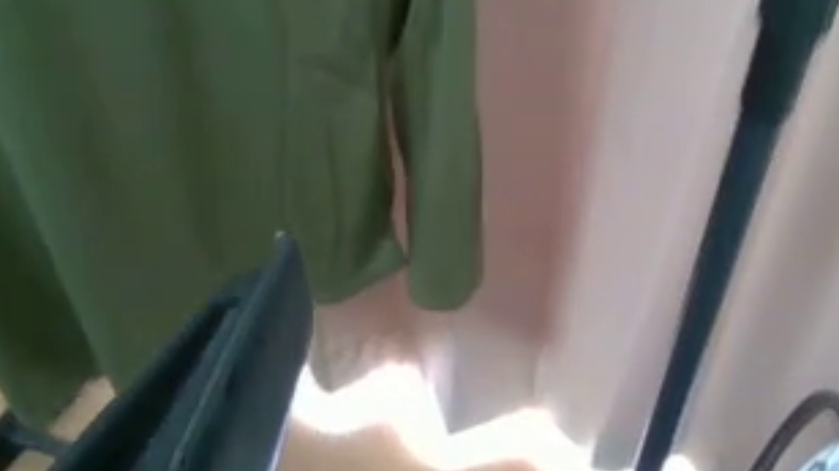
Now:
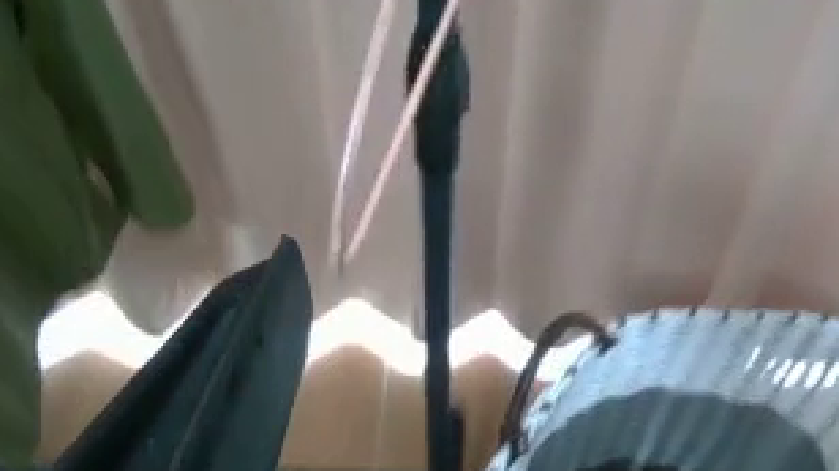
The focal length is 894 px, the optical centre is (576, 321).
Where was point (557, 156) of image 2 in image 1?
[816, 256]
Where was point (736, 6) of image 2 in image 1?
out of view
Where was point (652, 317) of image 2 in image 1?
out of view
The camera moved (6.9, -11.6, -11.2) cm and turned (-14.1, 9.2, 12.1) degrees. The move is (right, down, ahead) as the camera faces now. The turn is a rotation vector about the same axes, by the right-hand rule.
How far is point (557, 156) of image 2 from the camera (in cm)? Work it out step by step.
In image 1: (816, 256)
Lens distortion: small
Corrected for the turn = (816, 256) rotated by (14.1, -9.2, -12.1) degrees = (634, -4)
Disparity in y = -4 - 156 = -160 px
Pixels from centre = -4 - 321 = -325 px
Depth = (focal length * move down - pixels from centre * move ahead) / disparity = (894 * (-11.6) - (-325) * (-11.2)) / (-160) = (-10370.4 - 3640) / (-160) = -14010.4 / (-160) = 87.6 cm
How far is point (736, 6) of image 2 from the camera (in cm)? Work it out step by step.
In image 1: out of view, so can't triangulate
Depth ≈ 73.0 cm
